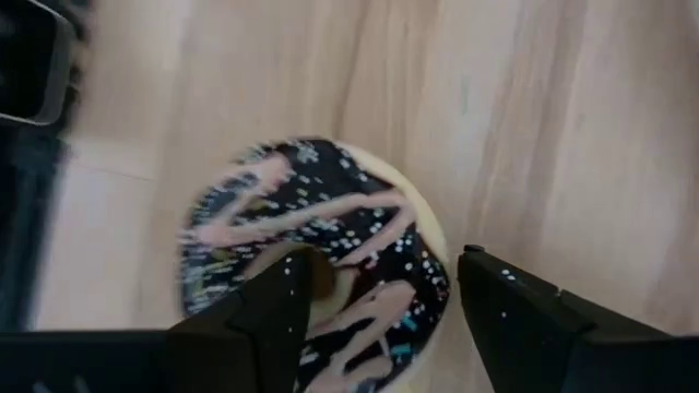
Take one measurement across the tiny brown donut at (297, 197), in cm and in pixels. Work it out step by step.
Actual span ~ 7.2 cm
Edge pixels: (208, 190), (425, 344)
Span in the image = sqrt((425 - 208)**2 + (344 - 190)**2) = 266 px
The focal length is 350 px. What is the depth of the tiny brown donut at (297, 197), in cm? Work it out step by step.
Depth = focal length * actual span / span in the image = 350 * 7.2 / 266 = 9.5 cm
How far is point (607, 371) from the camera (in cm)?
5.0
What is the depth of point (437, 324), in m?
0.09
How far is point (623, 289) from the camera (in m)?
0.10
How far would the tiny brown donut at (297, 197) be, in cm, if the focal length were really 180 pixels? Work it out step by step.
Depth = focal length * actual span / span in the image = 180 * 7.2 / 266 = 4.9 cm
